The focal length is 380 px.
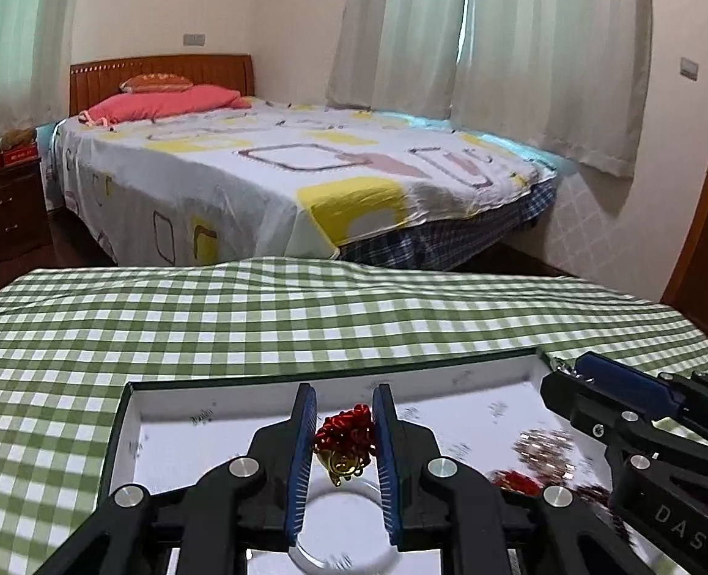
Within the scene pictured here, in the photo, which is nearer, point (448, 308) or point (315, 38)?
point (448, 308)

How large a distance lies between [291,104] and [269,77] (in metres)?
0.341

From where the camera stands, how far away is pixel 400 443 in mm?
88

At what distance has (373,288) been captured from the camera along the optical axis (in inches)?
16.35

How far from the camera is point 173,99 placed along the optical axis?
167.6cm

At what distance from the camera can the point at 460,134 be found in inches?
61.84

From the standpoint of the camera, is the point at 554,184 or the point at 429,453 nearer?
the point at 429,453

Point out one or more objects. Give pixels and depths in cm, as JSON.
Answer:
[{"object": "red ornament", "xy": [348, 437], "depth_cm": 11.6}]

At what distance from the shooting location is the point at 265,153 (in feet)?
2.310

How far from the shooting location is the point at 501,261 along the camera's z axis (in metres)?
1.684

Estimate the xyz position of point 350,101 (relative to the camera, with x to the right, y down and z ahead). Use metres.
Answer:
(-0.018, -1.061, 1.968)

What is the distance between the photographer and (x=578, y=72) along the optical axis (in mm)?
1179

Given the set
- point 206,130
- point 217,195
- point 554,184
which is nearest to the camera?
point 217,195

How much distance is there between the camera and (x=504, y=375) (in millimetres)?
301

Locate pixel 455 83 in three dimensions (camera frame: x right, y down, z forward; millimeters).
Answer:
(505, -1010, 1620)

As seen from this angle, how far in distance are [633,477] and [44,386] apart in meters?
0.377

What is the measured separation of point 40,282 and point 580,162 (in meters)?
1.809

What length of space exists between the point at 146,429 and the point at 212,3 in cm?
288.2
